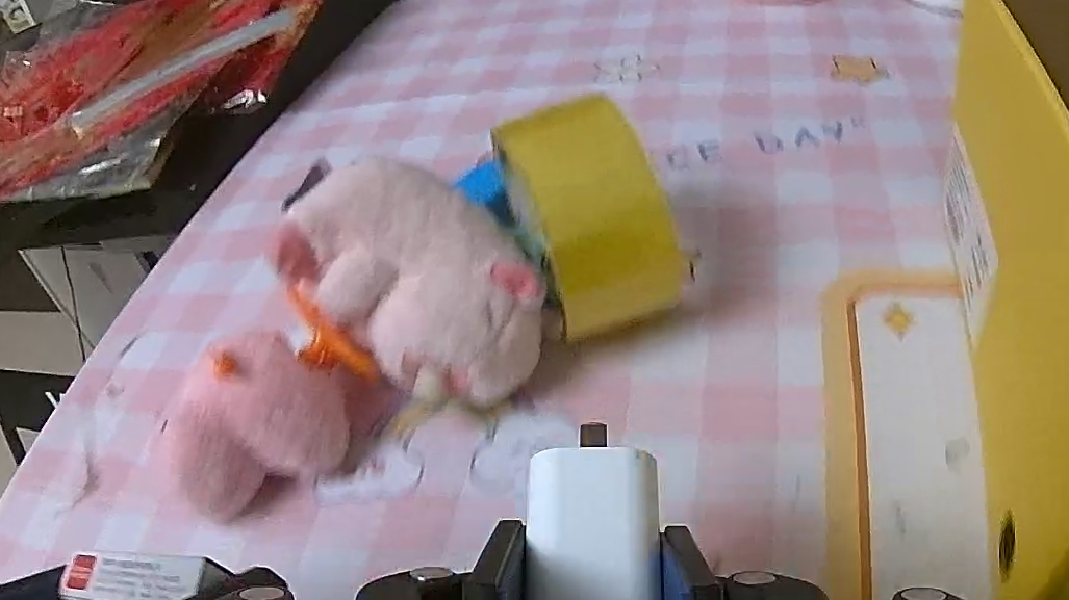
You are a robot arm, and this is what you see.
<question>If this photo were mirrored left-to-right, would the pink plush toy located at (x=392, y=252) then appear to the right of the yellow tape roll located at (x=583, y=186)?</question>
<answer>yes</answer>
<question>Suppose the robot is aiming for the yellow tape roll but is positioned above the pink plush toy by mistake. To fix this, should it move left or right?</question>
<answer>right</answer>
